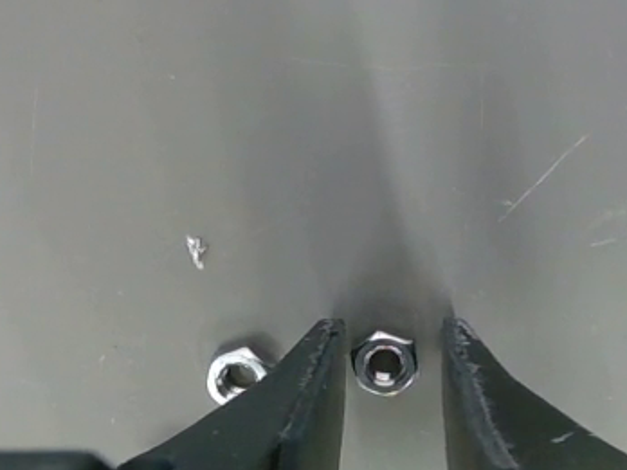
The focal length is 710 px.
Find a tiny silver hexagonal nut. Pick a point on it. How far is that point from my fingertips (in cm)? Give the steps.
Where the fingertips would meet: at (390, 336), depth ≈ 14.9 cm
Tiny silver hexagonal nut: at (382, 357), depth ≈ 15.1 cm
Forward = object depth - fingertip depth = 15.1 - 14.9 = 0.2 cm
Right of the fingertips ≈ -0.2 cm
Down from the fingertips ≈ 0.5 cm
Straight-line distance = sqrt(forward^2 + right^2 + down^2) = sqrt(0.2^2 + (-0.2)^2 + 0.5^2) = 0.6 cm
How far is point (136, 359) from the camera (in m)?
0.153
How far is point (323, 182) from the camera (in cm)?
14.3
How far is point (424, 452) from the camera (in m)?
0.157
